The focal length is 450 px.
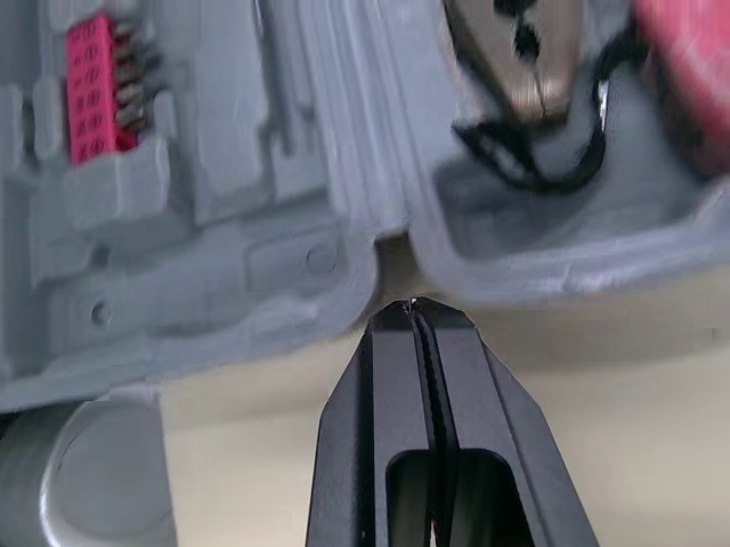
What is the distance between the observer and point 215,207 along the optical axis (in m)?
0.127

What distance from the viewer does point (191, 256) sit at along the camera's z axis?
12.8 centimetres

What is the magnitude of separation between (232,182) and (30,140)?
3.53 inches

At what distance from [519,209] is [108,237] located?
0.391 feet

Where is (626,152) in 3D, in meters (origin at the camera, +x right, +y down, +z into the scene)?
(0.058, -0.027, 0.099)

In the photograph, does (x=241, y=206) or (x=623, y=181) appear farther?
(x=241, y=206)

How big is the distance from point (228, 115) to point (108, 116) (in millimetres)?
44

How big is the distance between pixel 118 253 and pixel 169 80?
0.057 m

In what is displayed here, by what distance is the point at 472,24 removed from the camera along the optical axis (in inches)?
4.01

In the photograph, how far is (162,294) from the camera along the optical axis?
12.9cm

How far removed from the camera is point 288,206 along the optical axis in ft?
0.398

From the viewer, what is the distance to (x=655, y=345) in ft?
0.318

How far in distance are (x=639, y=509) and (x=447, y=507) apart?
0.058 metres

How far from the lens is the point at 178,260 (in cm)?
12.9

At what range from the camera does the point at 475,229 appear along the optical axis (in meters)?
0.106

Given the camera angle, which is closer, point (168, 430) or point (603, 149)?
point (603, 149)

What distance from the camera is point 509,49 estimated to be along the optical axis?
0.098 m

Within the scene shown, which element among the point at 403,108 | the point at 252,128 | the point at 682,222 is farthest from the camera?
the point at 252,128

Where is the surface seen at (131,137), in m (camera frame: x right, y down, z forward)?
(-0.076, -0.044, 0.144)

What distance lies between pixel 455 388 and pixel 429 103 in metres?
0.069

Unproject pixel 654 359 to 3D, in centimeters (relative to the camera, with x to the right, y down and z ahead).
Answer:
(6.3, 1.9, 9.7)

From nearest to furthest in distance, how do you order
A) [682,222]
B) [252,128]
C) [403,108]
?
1. [682,222]
2. [403,108]
3. [252,128]
